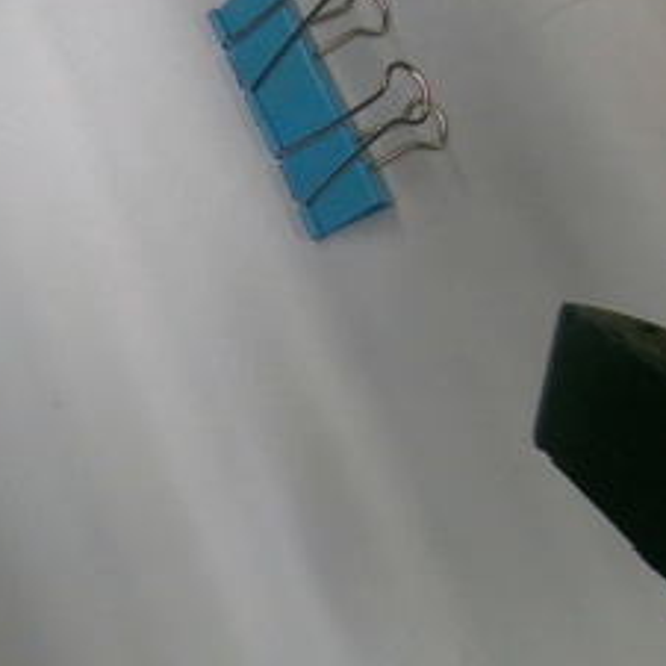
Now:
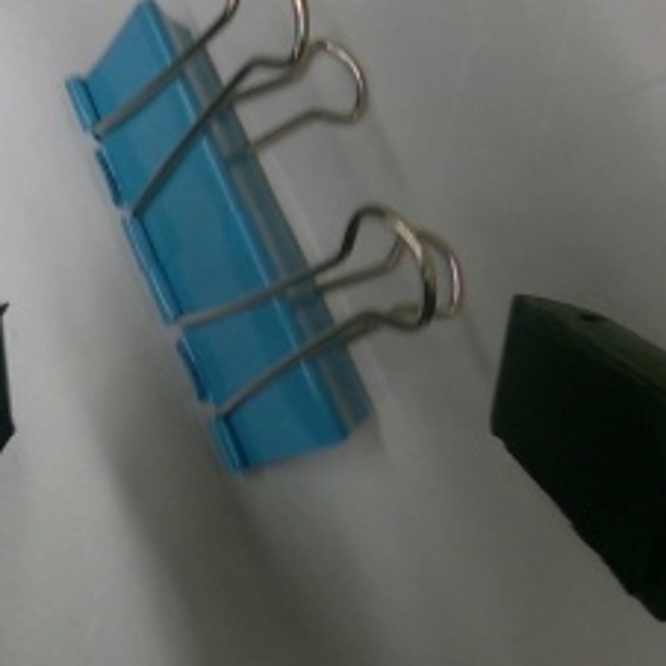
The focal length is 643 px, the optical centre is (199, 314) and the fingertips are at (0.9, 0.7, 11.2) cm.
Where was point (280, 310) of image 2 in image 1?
[343, 133]
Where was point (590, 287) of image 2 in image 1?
[526, 131]
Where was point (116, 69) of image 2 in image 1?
[241, 3]
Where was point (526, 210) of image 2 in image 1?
[485, 83]
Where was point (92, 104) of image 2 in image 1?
[224, 26]
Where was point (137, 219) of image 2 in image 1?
[253, 93]
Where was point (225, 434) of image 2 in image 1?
[306, 217]
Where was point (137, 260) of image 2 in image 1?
[253, 118]
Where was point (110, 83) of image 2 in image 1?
[236, 13]
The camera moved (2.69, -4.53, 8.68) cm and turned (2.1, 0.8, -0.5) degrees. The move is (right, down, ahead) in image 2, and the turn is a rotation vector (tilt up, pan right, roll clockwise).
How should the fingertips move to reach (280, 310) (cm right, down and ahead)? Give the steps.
In image 1: (343, 133)
Lens distortion: small
Without the rotation = (343, 133) rotated by (-2.1, -0.8, 0.5) degrees = (334, 160)
Parallax in y = 160 - 310 = -150 px
Pixels from centre = 160 - 314 = -154 px
Depth = (focal length * move down - pixels from centre * move ahead) / parallax = (643 * (-4.53) - (-154) * 8.68) / (-150) = (-2912.79 - (-1336.72)) / (-150) = -1576.07 / (-150) = 10.5 cm
Right of the camera = (x - centre x) * depth / focal length = (280 - 199) * 10.5 / 643 = 1.3 cm
Down from the camera = (y - centre y) * depth / focal length = (310 - 314) * 10.5 / 643 = -0.1 cm
Offset = (right, down, depth) - fingertips = (1.3, -0.1, 10.5) - (0.9, 0.7, 11.2) = (0.4, -0.8, -0.7) cm
Between the fingers? yes
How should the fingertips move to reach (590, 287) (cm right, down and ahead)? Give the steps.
In image 1: (526, 131)
Lens distortion: small
Without the rotation = (526, 131) rotated by (-2.1, -0.8, 0.5) degrees = (513, 160)
Parallax in y = 160 - 287 = -127 px
Pixels from centre = 160 - 314 = -154 px
Depth = (focal length * move down - pixels from centre * move ahead) / parallax = (643 * (-4.53) - (-154) * 8.68) / (-127) = (-2912.79 - (-1336.72)) / (-127) = -1576.07 / (-127) = 12.4 cm
Right of the camera = (x - centre x) * depth / focal length = (590 - 199) * 12.4 / 643 = 7.5 cm
Down from the camera = (y - centre y) * depth / focal length = (287 - 314) * 12.4 / 643 = -0.5 cm
Offset = (right, down, depth) - fingertips = (7.5, -0.5, 12.4) - (0.9, 0.7, 11.2) = (6.6, -1.2, 1.2) cm
Between the fingers? no
